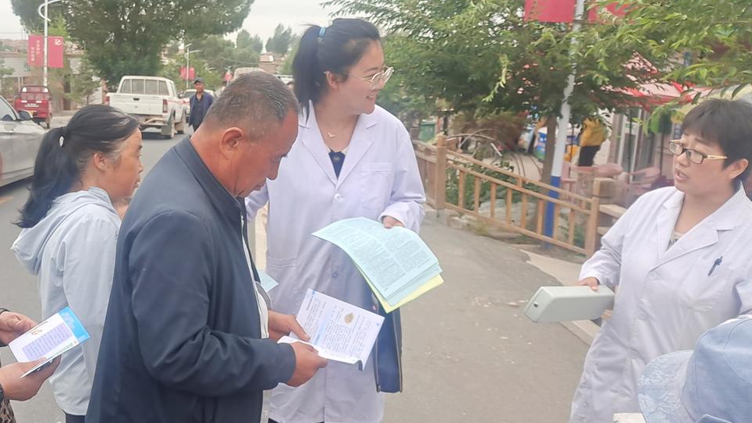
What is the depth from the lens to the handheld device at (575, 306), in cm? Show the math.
Edge pixels: (527, 304), (613, 304)
True size across the line of sight ≈ 20.5 cm
Size in pixels = 613 − 527 = 86 px
Focal length ≈ 810 px
Distance from the camera = focal length × true size ÷ size in pixels = 810 × 20.5 ÷ 86 = 193.1 cm
